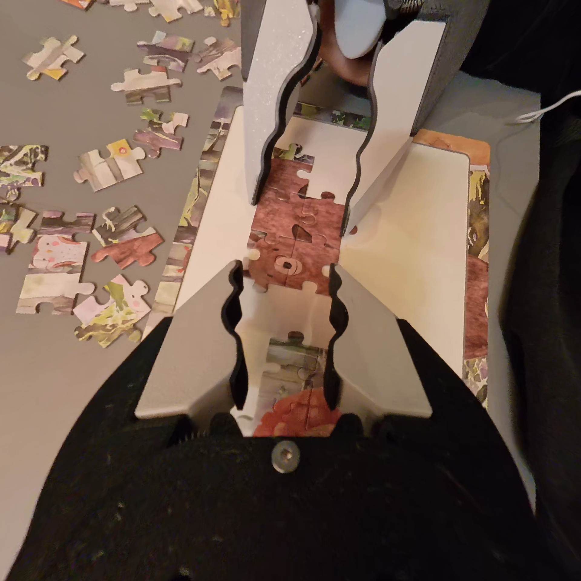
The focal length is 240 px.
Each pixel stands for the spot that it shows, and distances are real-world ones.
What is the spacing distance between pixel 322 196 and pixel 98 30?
0.739ft

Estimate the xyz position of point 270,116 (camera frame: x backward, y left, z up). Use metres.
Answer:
(-0.131, 0.011, 0.094)

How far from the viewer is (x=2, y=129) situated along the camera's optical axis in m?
0.170

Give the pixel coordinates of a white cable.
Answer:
(560, 102)

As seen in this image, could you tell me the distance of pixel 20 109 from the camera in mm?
174

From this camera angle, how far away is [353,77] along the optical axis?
0.157 m

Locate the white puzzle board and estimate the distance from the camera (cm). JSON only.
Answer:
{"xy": [409, 251], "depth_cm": 17.1}

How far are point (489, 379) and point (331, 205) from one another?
0.155 metres

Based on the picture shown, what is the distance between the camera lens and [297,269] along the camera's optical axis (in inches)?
6.43

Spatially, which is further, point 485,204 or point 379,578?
point 485,204

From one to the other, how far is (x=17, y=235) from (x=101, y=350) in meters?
0.094

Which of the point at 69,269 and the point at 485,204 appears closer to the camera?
the point at 69,269

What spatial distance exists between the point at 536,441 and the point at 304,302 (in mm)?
150

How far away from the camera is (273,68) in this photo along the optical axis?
0.121 m

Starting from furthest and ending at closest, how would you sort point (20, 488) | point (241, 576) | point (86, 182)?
point (86, 182) > point (20, 488) > point (241, 576)

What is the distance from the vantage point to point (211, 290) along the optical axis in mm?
107

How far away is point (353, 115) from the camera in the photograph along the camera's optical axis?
0.633 feet

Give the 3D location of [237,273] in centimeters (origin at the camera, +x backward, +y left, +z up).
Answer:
(-12.6, 2.7, 0.9)

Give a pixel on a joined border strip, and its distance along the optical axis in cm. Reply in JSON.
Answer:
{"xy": [478, 251], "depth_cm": 17.5}

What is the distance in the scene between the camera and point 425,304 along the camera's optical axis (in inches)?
6.45
